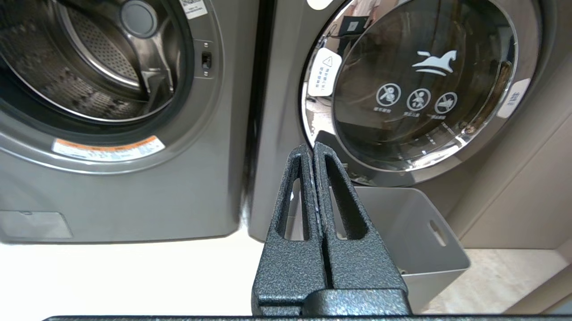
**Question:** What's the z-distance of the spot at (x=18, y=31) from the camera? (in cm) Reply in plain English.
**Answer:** The distance from the camera to the spot at (x=18, y=31) is 83.4 cm.

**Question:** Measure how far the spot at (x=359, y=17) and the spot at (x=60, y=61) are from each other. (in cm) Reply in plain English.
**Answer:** The real-world distance between the spot at (x=359, y=17) and the spot at (x=60, y=61) is approximately 95.2 cm.

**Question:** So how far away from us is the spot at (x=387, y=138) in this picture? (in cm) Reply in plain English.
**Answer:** Relative to the camera, the spot at (x=387, y=138) sits at a depth of 74.5 cm.

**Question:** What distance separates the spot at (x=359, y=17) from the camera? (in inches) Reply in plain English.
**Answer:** Relative to the camera, the spot at (x=359, y=17) sits at a depth of 22.0 in.

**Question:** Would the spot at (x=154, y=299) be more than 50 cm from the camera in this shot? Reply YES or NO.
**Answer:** YES

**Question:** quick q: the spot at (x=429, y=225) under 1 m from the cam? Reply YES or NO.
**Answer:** YES

